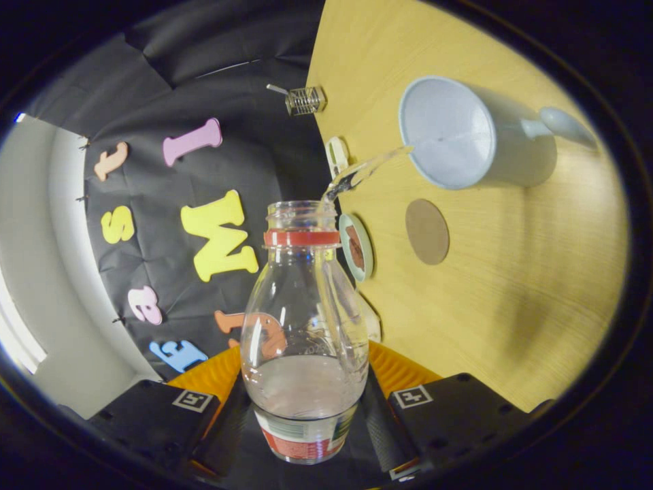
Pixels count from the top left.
Pixel (135, 295) lies at a distance from the bottle at (303, 326) of about 124.8 cm.
Depth comparison of the bottle at (303, 326) and the coaster at (426, 231): the farther is the coaster.
From the viewpoint of this photo, pixel (133, 320) is 83.0 cm away.
In camera coordinates, pixel (144, 348) has a depth of 85.2 cm.
With the table at (473, 326) set to zero depth, pixel (135, 295) sits at 62.5 cm.
